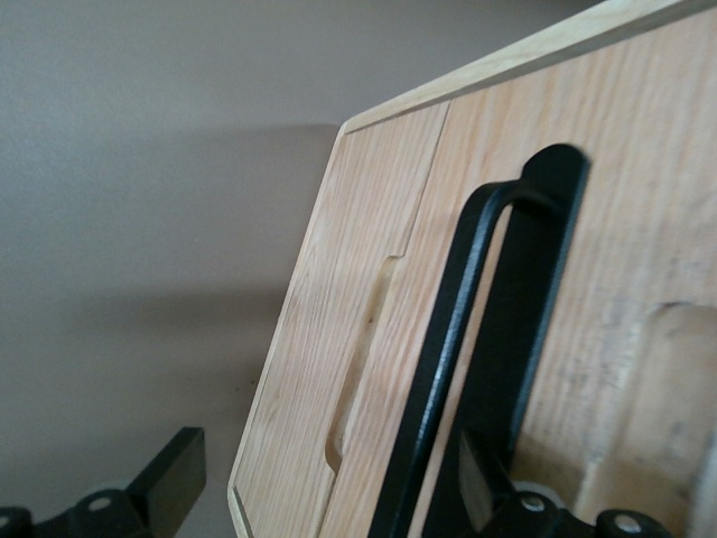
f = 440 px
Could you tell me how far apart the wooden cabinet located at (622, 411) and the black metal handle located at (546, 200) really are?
~6.8 cm

